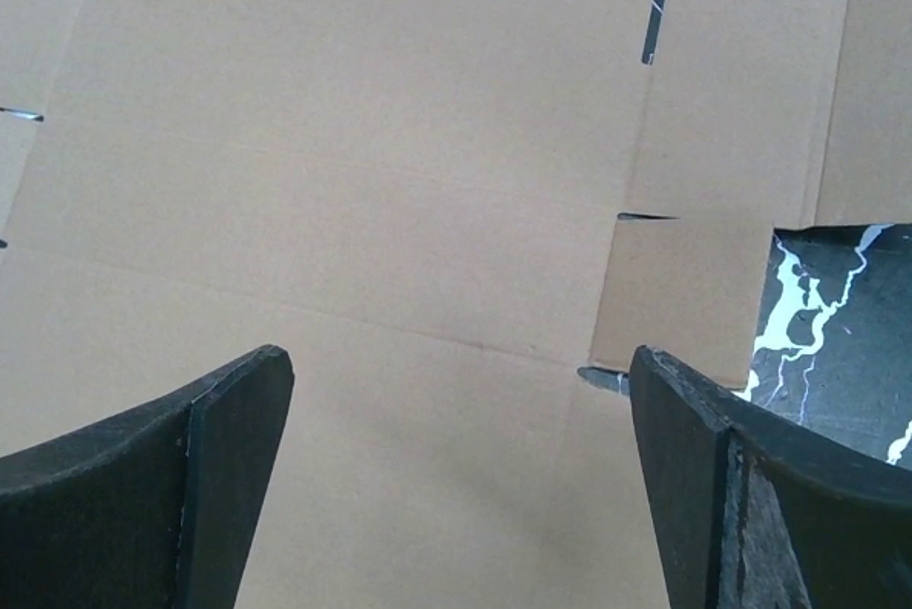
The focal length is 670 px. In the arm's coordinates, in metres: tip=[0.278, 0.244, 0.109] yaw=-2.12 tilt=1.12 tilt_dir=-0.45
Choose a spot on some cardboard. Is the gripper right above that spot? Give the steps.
Cardboard: pixel (337, 160)
Where the gripper would land: (513, 391)
Offset right in the picture ≈ -0.069 m
Offset up in the picture ≈ 0.092 m
Picture right, in the arm's axes = (cos(yaw), sin(yaw)) = (cos(-2.12), sin(-2.12)) = (-0.522, -0.853)
Picture up, in the arm's axes = (-sin(yaw), cos(yaw)) = (0.853, -0.522)
Move = offset right · picture right + offset up · picture up = -0.069 · (-0.522, -0.853) + 0.092 · (0.853, -0.522) = (0.114, 0.011) m
Goal = tip + move = (0.278, 0.244) + (0.114, 0.011) = (0.392, 0.255) m
Distance to move = √(0.114² + 0.011²) = 0.115 m
Lined up (within 0.02 m)? 0.115 ≥ 0.02, so no
